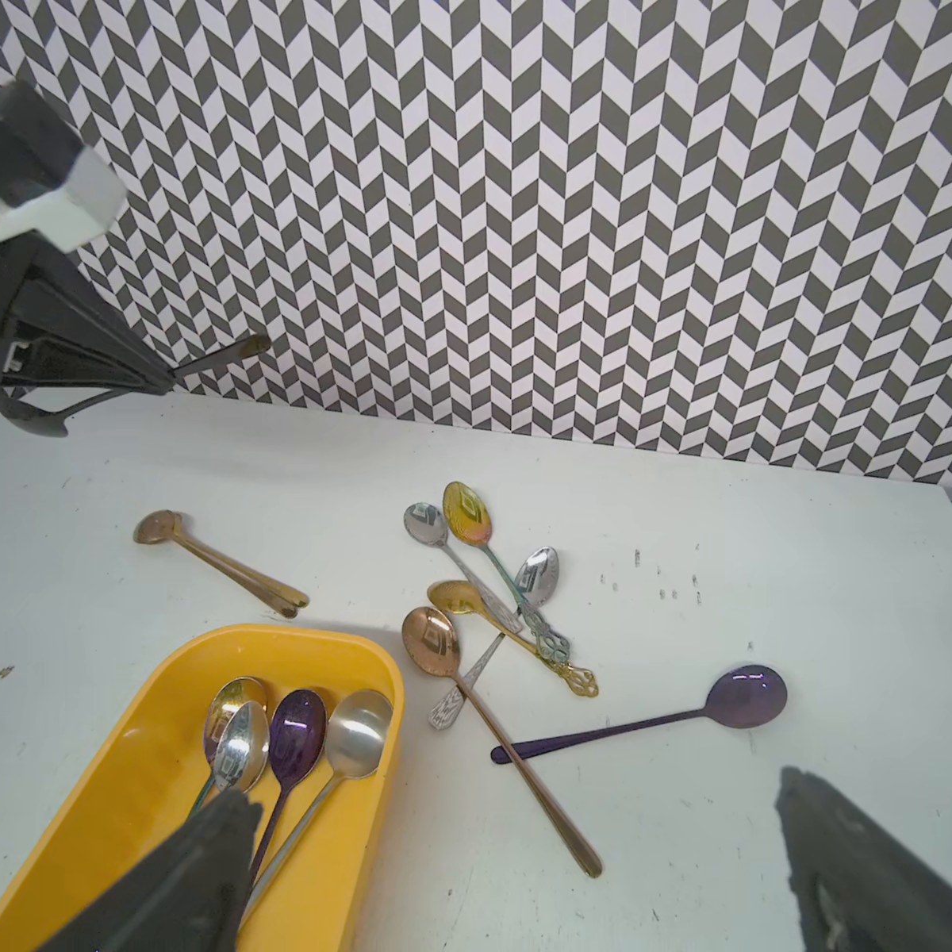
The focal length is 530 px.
Relative to my fingertips, how far to the side is the round-bowled silver spoon at (538, 573)? Tell me briefly.
Around 48mm right.

What distance along the pointing axis separates the jaws from the purple spoon at (750, 696)? Answer in a sentence.
That'd be 219mm.

Along the approach direction, how far must the gripper still advance to reach the round-bowled silver spoon at (538, 573)? Tell me briefly.
Something like 327mm.

